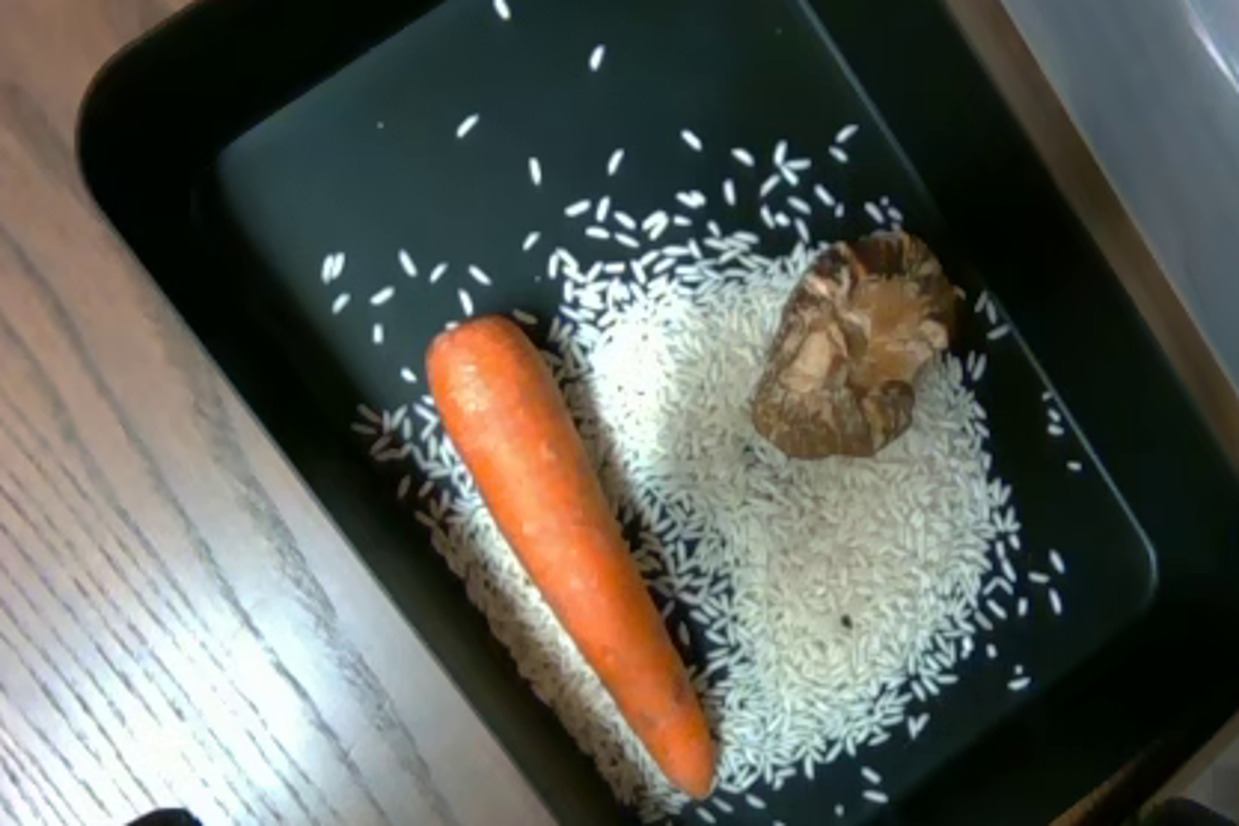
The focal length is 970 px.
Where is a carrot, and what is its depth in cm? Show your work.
Position in the image: (497, 393)
Endpoints: (461, 328), (694, 793)
Apparent size = √((694 − 461)² + (793 − 328)²) = 520 px
Physical size ≈ 13.2 cm
Depth = focal length × physical size ÷ apparent size = 970 × 13.2 ÷ 520 = 24.6 cm
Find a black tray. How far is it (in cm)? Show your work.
Position in the image: (271, 155)
Endpoints: (387, 585), (1017, 133)
Apparent size = √((1017 − 387)² + (585 − 133)²) = 775 px
Physical size ≈ 19.3 cm
Depth = focal length × physical size ÷ apparent size = 970 × 19.3 ÷ 775 = 24.2 cm
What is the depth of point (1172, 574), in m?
0.278
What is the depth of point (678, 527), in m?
0.261
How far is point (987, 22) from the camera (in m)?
0.265
